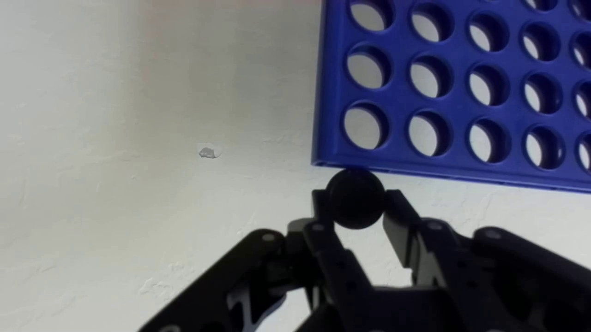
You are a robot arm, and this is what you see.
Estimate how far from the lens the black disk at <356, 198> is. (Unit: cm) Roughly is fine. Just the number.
16
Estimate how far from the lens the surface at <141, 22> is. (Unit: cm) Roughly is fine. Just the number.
27
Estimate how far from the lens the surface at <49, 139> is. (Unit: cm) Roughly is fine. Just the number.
24
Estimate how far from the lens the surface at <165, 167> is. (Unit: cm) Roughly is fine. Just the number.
26
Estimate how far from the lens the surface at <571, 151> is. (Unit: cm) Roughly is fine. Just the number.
18
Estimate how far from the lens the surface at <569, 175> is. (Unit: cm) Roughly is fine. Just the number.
18
